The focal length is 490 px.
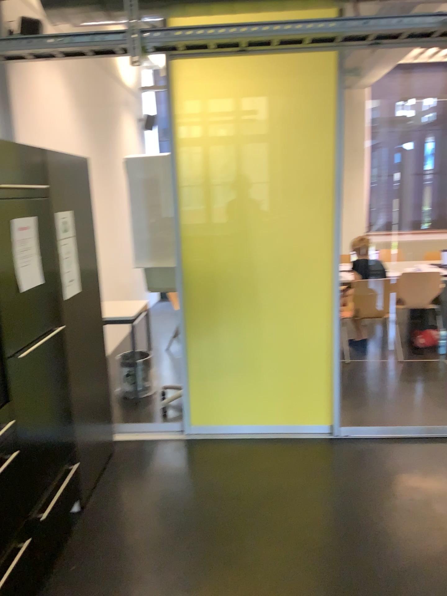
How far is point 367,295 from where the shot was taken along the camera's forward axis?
4664 mm

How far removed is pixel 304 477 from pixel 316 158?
6.30 ft

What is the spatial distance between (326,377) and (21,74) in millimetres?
2966

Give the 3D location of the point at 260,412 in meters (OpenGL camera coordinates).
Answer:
(0.26, -0.84, -3.43)

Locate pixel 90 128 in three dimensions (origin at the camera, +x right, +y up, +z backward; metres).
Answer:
(-1.20, 1.49, -4.52)

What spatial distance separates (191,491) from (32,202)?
1768 millimetres

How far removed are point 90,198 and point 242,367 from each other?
183cm

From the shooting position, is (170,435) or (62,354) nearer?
(62,354)

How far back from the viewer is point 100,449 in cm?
306

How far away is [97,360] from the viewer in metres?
3.05

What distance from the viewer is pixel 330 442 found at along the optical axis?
328cm

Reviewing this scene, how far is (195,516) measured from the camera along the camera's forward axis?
2.56 m

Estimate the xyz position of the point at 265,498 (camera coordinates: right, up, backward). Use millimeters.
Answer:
(235, -1131, -2705)

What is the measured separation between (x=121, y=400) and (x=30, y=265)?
218 centimetres

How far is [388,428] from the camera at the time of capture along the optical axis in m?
3.36

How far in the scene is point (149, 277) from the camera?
3.87 m

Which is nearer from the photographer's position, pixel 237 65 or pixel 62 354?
pixel 62 354

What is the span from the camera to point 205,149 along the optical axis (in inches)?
122

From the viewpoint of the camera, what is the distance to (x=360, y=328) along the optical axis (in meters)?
4.79

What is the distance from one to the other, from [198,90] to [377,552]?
2678mm

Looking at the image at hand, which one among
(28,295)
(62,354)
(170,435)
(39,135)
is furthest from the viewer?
(39,135)

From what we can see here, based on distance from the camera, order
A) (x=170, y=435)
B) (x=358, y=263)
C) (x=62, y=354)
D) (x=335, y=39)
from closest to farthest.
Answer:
(x=335, y=39) → (x=62, y=354) → (x=170, y=435) → (x=358, y=263)

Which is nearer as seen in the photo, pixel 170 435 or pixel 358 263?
pixel 170 435
